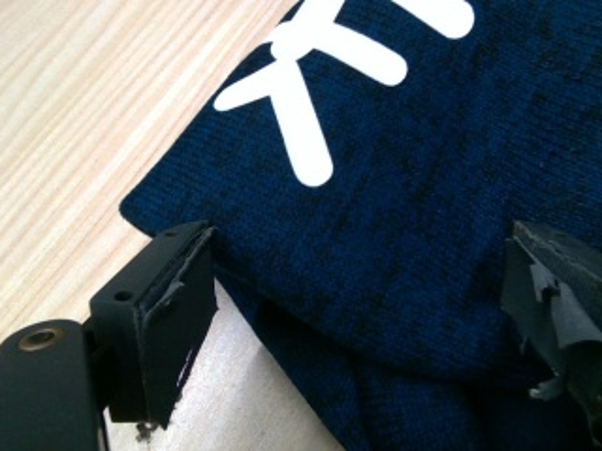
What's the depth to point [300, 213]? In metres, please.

0.106 m

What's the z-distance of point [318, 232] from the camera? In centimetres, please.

10.3 cm

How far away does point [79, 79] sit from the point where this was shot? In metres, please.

0.187 m

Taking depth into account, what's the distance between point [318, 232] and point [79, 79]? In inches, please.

5.9 in

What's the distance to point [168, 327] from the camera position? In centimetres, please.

7.6 cm

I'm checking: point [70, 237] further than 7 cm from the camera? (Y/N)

Y

